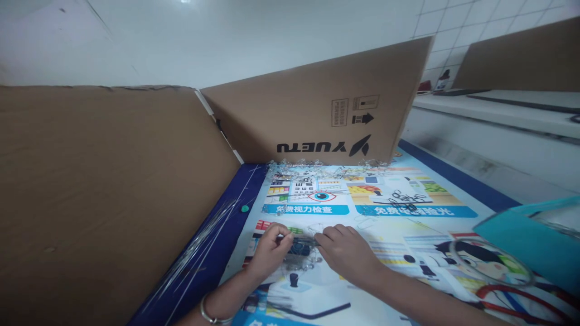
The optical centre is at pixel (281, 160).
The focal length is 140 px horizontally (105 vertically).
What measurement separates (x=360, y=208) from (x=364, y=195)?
0.205 feet

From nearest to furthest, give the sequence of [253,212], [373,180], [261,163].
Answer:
1. [253,212]
2. [373,180]
3. [261,163]

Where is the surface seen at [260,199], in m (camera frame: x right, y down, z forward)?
(-0.072, 0.175, 0.489)

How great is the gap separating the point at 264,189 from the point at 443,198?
517 millimetres

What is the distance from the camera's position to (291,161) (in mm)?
661

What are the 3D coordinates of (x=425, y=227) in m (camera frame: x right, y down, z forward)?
(0.322, 0.197, 0.320)

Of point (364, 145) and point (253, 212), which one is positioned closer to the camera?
point (253, 212)

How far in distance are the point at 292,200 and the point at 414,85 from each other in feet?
1.718

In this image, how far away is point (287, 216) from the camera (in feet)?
1.341

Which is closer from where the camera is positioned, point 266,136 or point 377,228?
point 377,228

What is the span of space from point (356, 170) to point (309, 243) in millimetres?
359

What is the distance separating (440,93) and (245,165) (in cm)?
114.7

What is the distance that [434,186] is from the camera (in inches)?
16.77

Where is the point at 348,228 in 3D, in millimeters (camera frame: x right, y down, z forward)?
(133, 178, 284)

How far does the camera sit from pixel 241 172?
27.43 inches

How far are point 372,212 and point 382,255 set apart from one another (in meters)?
0.122

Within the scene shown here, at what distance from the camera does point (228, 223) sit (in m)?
0.426

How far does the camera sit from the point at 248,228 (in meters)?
0.395

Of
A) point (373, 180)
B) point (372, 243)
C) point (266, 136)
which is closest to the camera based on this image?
point (372, 243)

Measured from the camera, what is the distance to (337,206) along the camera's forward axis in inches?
16.22

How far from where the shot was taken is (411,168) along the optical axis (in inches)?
20.40

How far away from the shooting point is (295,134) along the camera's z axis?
55.9cm

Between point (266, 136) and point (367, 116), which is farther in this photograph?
point (266, 136)
